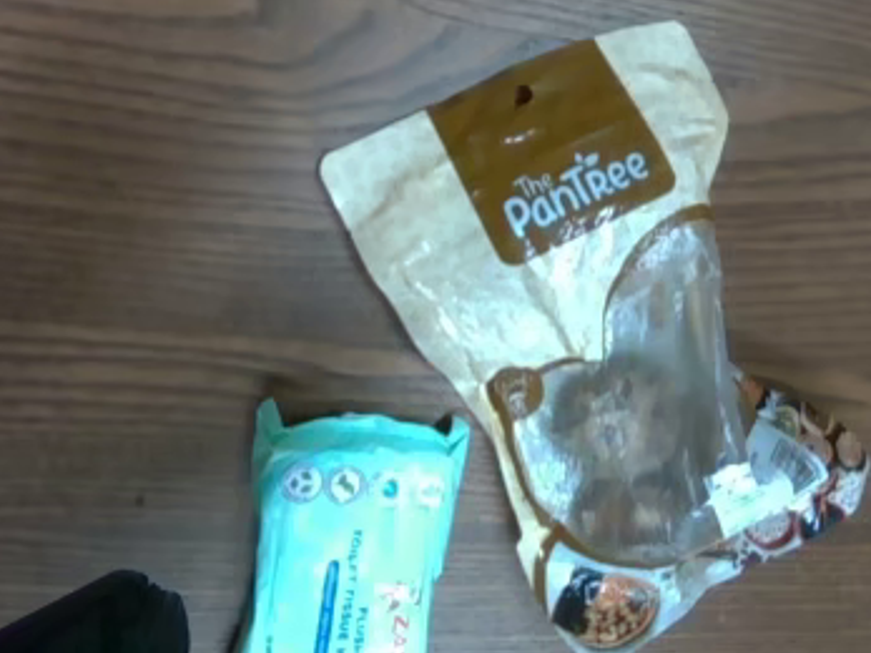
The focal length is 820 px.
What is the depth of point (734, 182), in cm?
34.1
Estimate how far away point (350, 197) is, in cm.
29.0
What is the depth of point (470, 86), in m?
0.304
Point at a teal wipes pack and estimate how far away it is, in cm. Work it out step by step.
Location: (357, 473)
Opposite edges: (258, 569), (429, 593)
Span in pixels = √((429 − 258)² + (593 − 569)²) = 173 px
Physical span ≈ 6.3 cm
Distance from the camera = focal length × physical span ÷ span in pixels = 820 × 6.3 ÷ 173 = 29.9 cm
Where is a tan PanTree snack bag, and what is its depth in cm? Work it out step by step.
Location: (518, 197)
Opposite edges: (492, 78), (737, 568)
Span in pixels = √((737 − 492)² + (568 − 78)²) = 548 px
Physical span ≈ 20.9 cm
Distance from the camera = focal length × physical span ÷ span in pixels = 820 × 20.9 ÷ 548 = 31.3 cm
